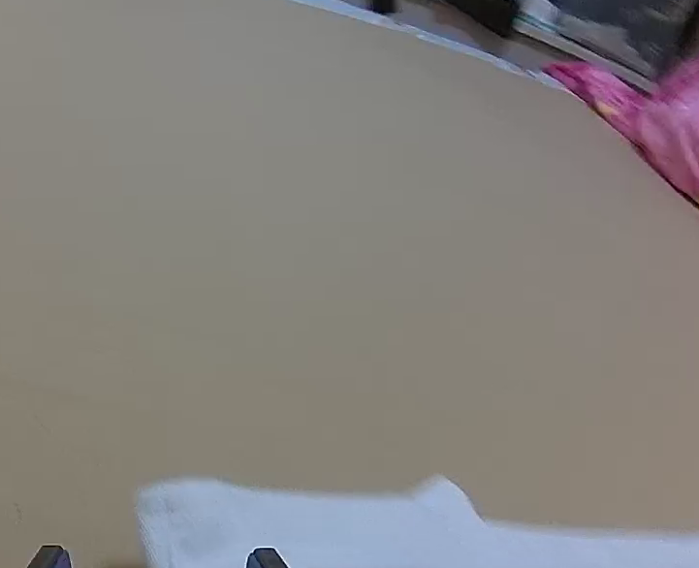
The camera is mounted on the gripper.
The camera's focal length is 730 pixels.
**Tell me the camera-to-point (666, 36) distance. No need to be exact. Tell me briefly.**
It's about 2194 millimetres away.

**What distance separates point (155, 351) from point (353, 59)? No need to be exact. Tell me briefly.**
Roughly 809 millimetres.

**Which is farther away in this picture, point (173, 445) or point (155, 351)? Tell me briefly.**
Point (155, 351) is the more distant one.

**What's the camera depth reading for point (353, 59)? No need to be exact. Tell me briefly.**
I'd estimate 1069 millimetres.

